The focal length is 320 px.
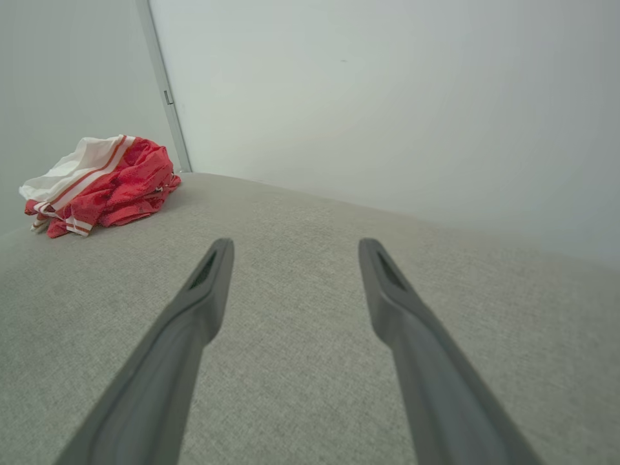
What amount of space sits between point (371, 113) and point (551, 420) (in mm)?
488

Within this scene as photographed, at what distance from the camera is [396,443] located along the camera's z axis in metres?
0.151

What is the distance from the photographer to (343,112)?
57.5 cm

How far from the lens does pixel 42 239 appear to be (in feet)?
1.180

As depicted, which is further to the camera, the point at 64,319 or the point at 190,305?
the point at 64,319

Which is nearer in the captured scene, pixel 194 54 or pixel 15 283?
pixel 15 283

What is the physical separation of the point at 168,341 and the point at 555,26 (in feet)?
1.685

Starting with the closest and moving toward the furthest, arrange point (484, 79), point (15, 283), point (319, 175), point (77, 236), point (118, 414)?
point (118, 414) → point (15, 283) → point (77, 236) → point (484, 79) → point (319, 175)

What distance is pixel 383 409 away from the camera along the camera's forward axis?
0.165 metres

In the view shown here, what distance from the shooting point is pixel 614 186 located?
396 mm

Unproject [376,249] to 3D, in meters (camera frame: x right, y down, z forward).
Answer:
(0.020, 0.005, 0.098)

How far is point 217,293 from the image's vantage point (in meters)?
0.087

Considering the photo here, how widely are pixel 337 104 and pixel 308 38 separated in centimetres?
12.8

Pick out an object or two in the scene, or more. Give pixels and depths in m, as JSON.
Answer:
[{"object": "garment", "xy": [100, 183], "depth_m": 0.365}]

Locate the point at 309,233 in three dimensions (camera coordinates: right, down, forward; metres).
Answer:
(-0.001, 0.001, 0.334)

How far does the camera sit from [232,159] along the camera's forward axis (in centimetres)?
82.0

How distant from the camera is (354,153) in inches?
23.43

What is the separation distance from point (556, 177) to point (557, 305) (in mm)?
280
